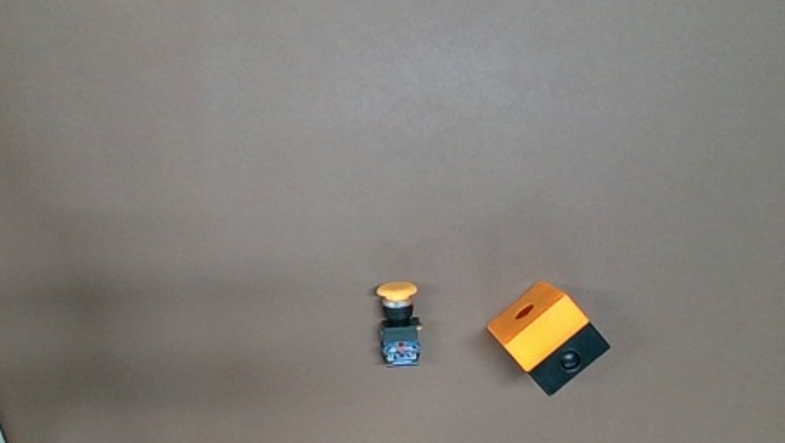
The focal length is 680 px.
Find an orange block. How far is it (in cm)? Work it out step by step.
Pixel: (544, 319)
Edge pixels: (507, 349), (568, 297)
Size in pixels = √((568 - 507)² + (349 - 297)²) = 80 px
Physical size ≈ 7.0 cm
Distance = focal length × physical size / size in pixels = 680 × 7.0 / 80 = 59.5 cm
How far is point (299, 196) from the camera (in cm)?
65.5
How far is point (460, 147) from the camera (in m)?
0.64
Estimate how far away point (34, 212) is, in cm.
66.6
